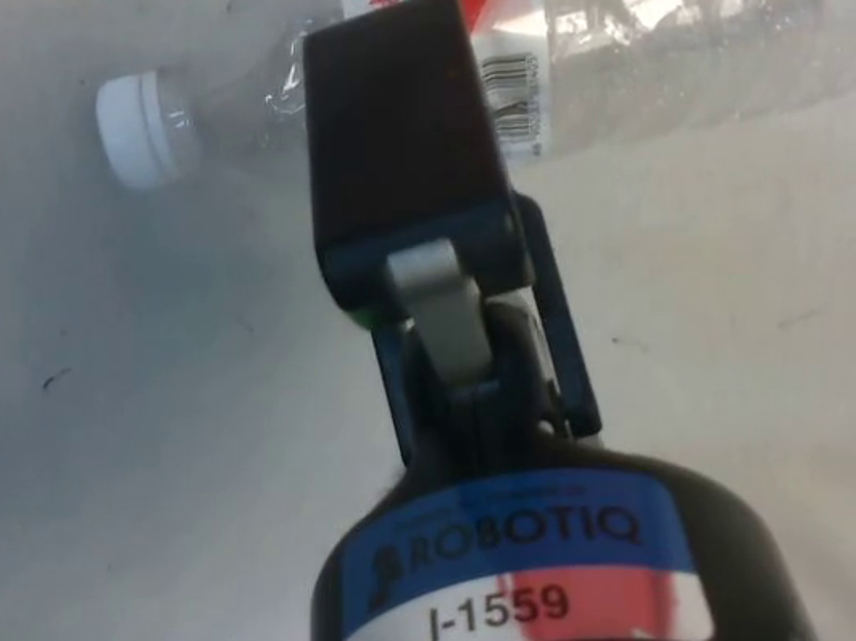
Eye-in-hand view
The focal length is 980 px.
To crop this photo so the cap at (139, 128) is cut out but the bottle at (681, 23) stays in, which side should be trimmed: left or right?
Answer:
Left.
In a pixel editor, which arrow, right or left, would you hold to drag a marker placed on the cap at (139, 128) over to the bottle at (681, 23)?
Answer:
Right.
